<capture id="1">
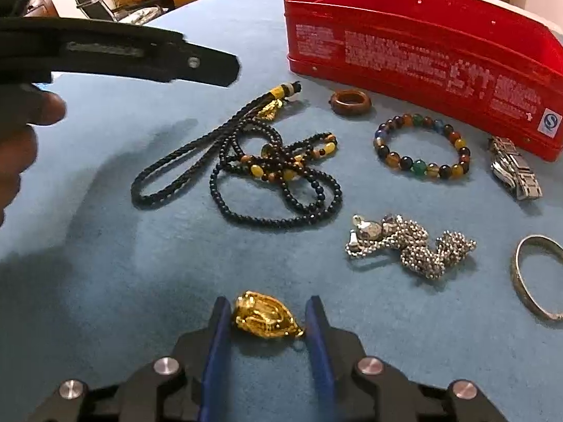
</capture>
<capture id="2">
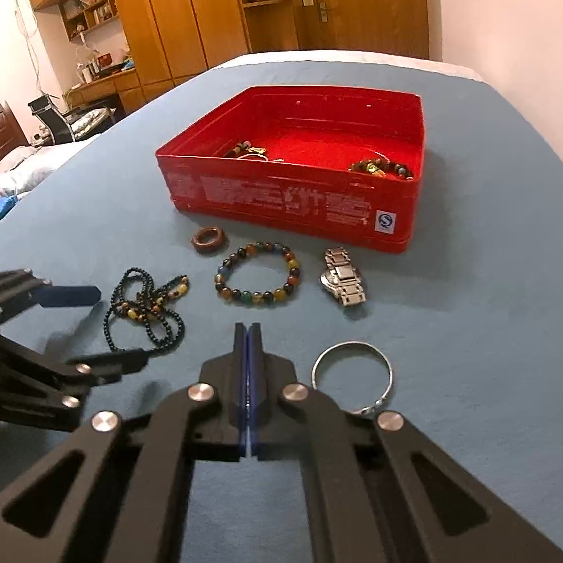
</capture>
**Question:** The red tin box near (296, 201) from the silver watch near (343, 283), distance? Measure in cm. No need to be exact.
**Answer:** 8 cm

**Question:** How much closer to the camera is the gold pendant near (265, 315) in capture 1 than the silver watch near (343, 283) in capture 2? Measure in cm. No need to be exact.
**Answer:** 9 cm

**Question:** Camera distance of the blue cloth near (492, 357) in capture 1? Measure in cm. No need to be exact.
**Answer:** 10 cm

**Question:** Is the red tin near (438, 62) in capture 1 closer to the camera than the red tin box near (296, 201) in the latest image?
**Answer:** Yes

